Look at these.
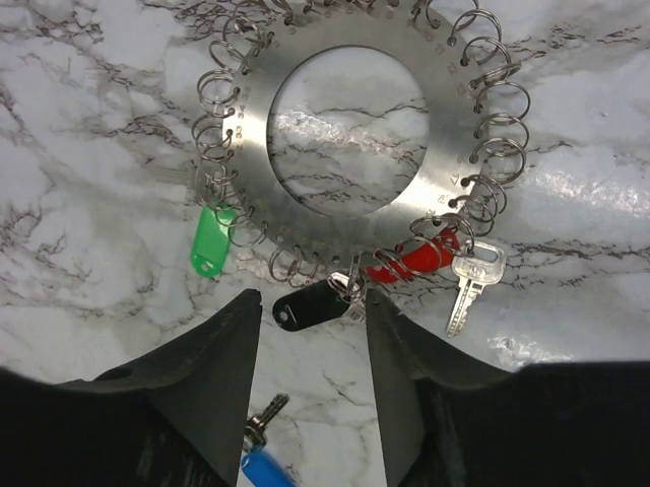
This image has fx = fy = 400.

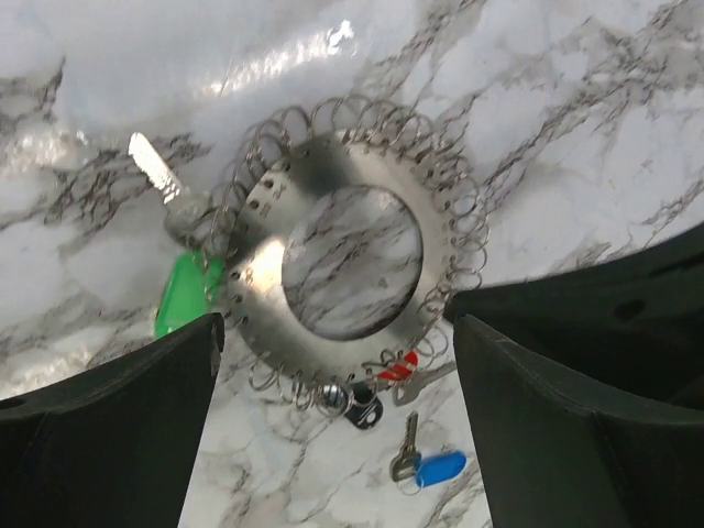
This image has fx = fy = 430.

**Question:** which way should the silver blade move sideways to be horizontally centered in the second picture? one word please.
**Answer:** Right

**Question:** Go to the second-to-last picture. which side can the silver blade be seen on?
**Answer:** Right

